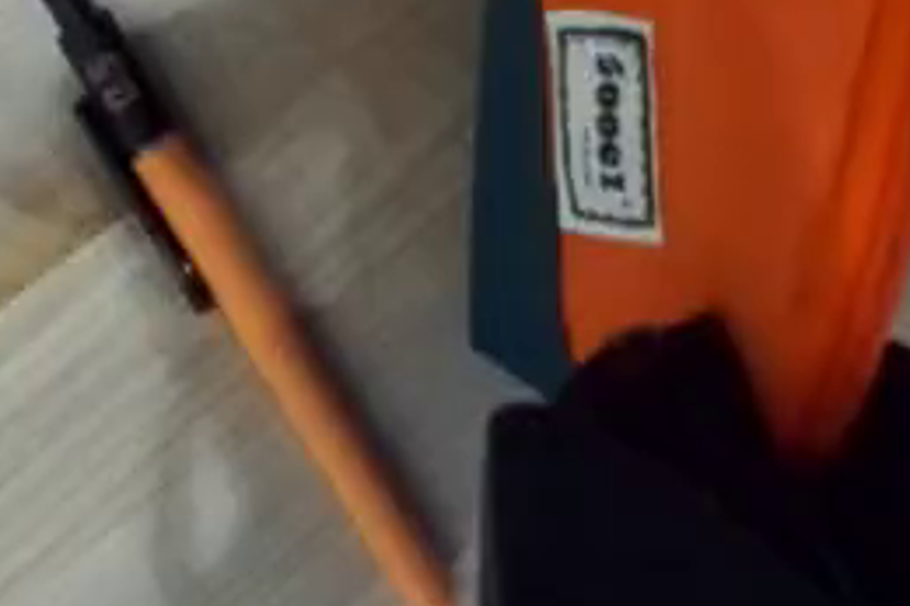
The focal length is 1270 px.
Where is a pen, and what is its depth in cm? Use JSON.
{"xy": [180, 201], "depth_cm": 22.2}
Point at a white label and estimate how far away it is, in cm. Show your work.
Location: (607, 176)
Edge pixels: (599, 14), (608, 238)
Size in pixels = √((608 − 599)² + (238 − 14)²) = 224 px
Real size ≈ 3.8 cm
Distance from the camera = focal length × real size ÷ size in pixels = 1270 × 3.8 ÷ 224 = 21.5 cm
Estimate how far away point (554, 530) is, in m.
0.144
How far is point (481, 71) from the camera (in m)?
0.234
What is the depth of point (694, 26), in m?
0.177
